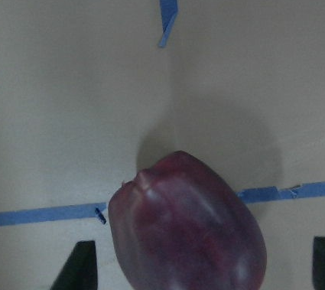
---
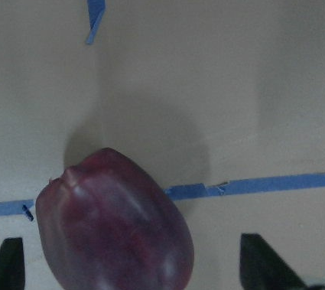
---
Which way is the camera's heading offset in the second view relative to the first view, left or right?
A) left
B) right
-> B
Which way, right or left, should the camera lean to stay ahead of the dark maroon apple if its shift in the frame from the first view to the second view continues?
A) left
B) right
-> A
